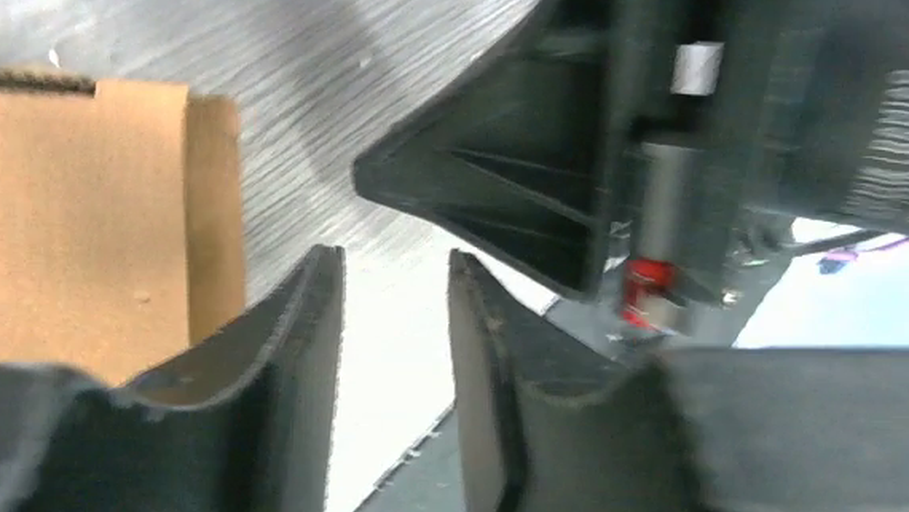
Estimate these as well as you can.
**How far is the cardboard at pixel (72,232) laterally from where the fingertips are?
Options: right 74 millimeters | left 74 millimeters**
left 74 millimeters

